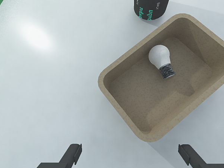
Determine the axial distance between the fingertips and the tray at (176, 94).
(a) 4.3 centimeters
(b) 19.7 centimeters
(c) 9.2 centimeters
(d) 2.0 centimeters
(a)
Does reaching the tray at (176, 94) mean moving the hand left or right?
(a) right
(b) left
(a)
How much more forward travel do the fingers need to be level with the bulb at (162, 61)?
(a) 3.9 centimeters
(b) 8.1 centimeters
(a)
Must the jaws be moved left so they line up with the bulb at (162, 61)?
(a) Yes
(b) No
(b)
